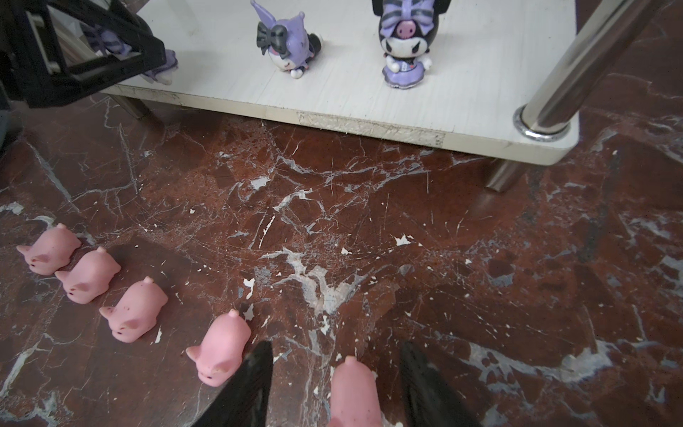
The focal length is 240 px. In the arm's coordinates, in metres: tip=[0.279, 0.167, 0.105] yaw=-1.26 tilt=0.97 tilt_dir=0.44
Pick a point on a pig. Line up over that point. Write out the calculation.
Pig: pixel (353, 391)
Going straight down, the gripper lands at: (354, 352)
Offset right in the picture: about 0.001 m
Offset up in the picture: about -0.020 m
Picture right, in the arm's axes = (cos(yaw), sin(yaw)) = (cos(-1.26), sin(-1.26)) = (0.306, -0.952)
Picture up, in the arm's axes = (-sin(yaw), cos(yaw)) = (0.952, 0.306)
Move = offset right * picture right + offset up * picture up = 0.001 * (0.306, -0.952) + (-0.020) * (0.952, 0.306) = (-0.019, -0.007) m
Target = tip + move = (0.279, 0.167) + (-0.019, -0.007) = (0.260, 0.160) m
Length of the move = sqrt((-0.019)^2 + (-0.007)^2) = 0.02025 m
Lined up before moving (within 0.02 m)? 0.02025 >= 0.02, so no
